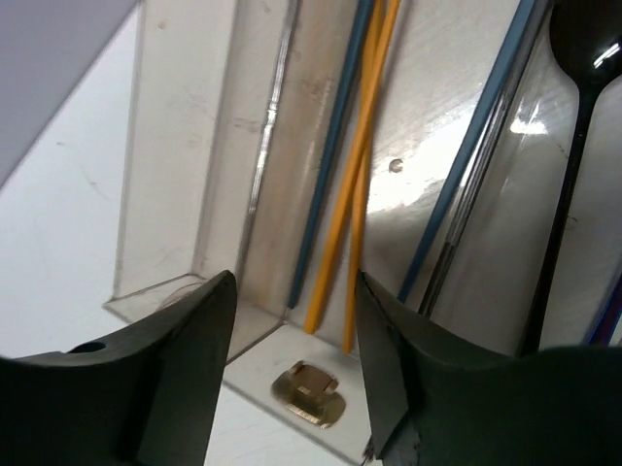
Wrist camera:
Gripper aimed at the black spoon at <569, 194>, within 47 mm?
no
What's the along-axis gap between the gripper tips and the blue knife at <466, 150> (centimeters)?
I'd say 5.8 cm.
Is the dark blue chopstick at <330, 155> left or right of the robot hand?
That's right.
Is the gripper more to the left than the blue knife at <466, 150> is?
yes
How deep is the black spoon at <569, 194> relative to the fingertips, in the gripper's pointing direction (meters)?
Something like 0.033 m.
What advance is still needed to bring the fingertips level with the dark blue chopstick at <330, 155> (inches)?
About 3.1 in along the axis.
